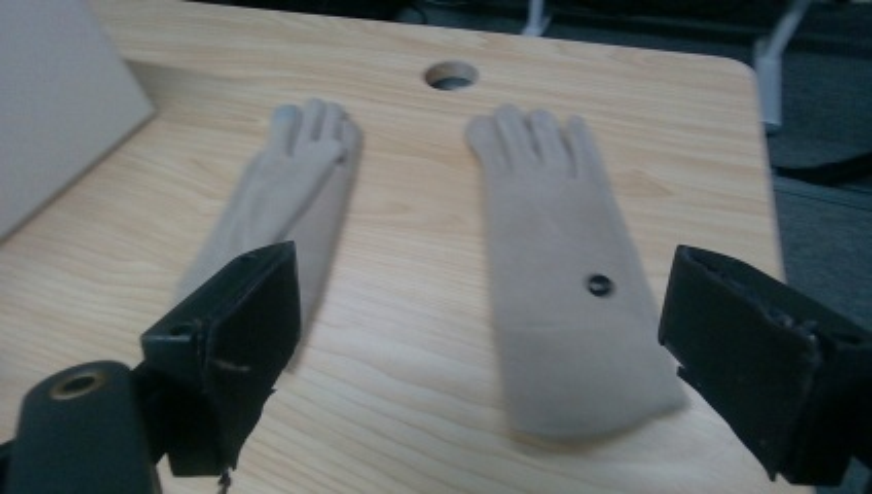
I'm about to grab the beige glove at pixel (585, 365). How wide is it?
8.7 cm.
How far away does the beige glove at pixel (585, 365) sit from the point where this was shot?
21.5 cm.
